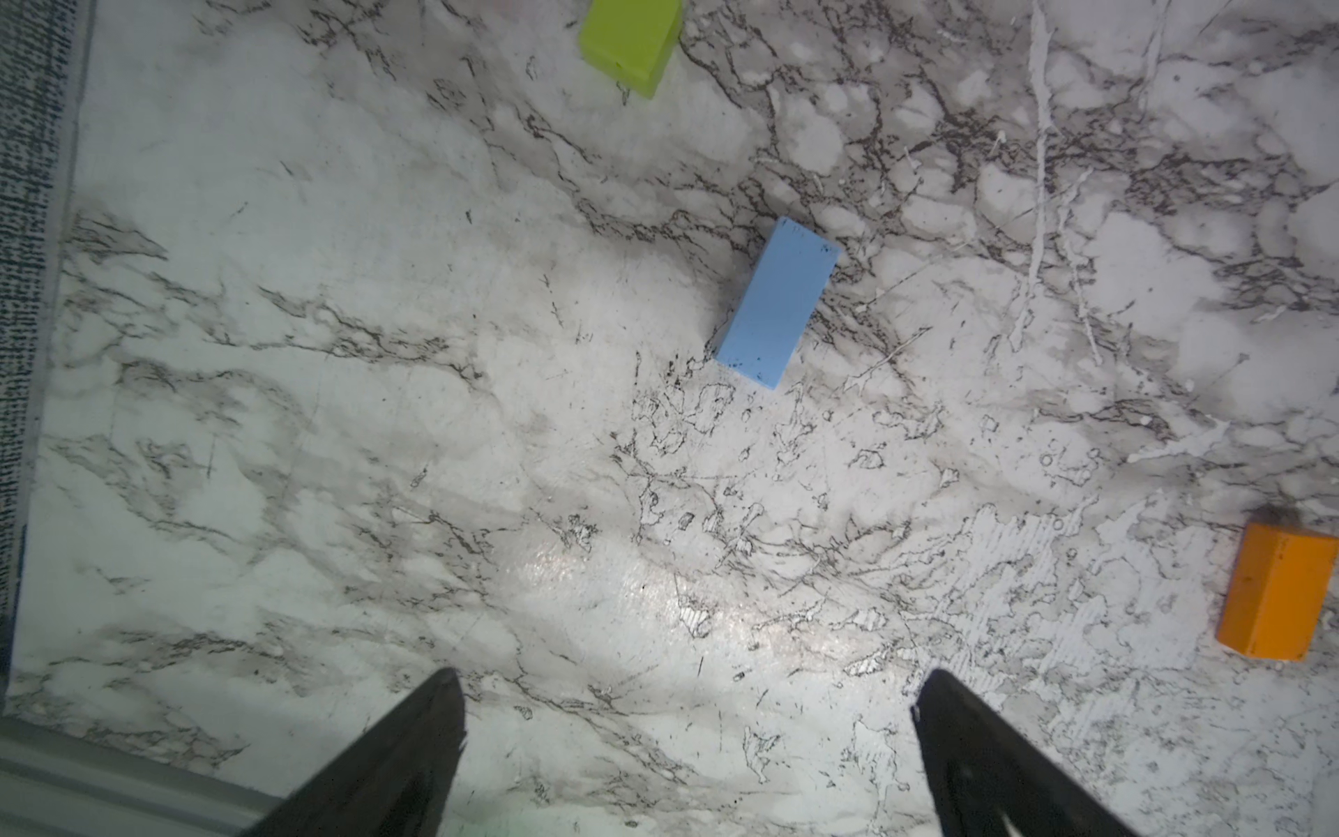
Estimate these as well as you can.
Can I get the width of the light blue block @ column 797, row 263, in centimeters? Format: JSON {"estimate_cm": 2.8}
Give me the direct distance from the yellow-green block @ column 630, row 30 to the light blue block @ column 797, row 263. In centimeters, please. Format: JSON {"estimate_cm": 10.4}
